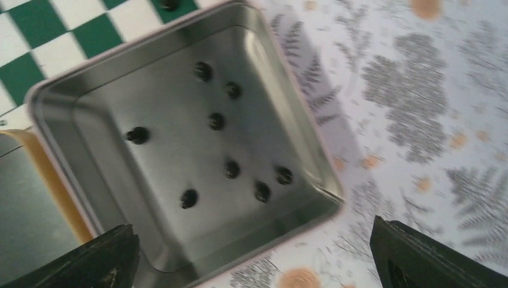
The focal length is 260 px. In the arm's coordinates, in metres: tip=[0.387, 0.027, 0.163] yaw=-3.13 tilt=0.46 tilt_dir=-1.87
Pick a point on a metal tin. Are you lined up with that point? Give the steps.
Metal tin: at (214, 144)
Spot straight below the gripper: (239, 181)
Offset right in the picture ≈ -0.023 m
Offset up in the picture ≈ 0.035 m
Picture right, in the arm's axes = (cos(yaw), sin(yaw)) = (cos(-3.13), sin(-3.13)) = (-1.000, -0.012)
Picture up, in the arm's axes = (-sin(yaw), cos(yaw)) = (0.012, -1.000)
Move = offset right × picture right + offset up × picture up = -0.023 × (-1.000, -0.012) + 0.035 × (0.012, -1.000) = (0.023, -0.035) m
New position = tip + move = (0.387, 0.027) + (0.023, -0.035) = (0.410, -0.008) m
Distance to move = √(0.023² + (-0.035)²) = 0.042 m
Lined up (within 0.02 m)? 0.042 ≥ 0.02, so no
